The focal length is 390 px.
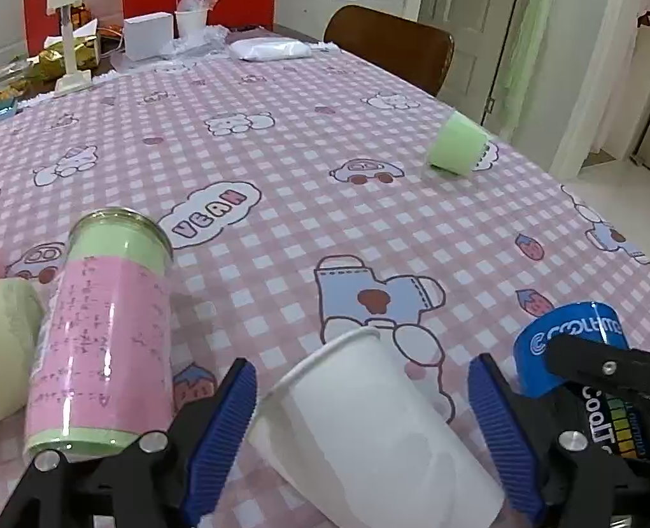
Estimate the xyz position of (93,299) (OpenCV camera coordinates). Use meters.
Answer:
(-0.099, 0.015, 0.146)

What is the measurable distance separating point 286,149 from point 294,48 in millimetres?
377

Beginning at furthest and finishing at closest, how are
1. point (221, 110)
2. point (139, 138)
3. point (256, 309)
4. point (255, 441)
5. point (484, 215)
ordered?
point (221, 110) → point (139, 138) → point (484, 215) → point (256, 309) → point (255, 441)

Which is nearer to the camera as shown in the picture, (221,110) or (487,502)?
(487,502)

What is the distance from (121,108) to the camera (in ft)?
1.494

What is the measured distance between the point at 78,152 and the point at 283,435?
401 millimetres

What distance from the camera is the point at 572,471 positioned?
0.200ft

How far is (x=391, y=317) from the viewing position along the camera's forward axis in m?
0.237

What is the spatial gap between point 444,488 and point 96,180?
0.372 metres

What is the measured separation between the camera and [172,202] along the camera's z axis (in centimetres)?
30.6

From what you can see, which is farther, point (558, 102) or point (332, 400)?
point (558, 102)

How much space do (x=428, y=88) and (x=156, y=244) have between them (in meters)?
0.691

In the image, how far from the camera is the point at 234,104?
1.531 feet

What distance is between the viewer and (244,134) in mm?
403

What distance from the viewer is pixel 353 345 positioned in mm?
138

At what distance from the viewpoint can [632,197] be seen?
2013mm

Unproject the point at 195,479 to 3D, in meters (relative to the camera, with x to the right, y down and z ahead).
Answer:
(-0.028, 0.045, 0.071)
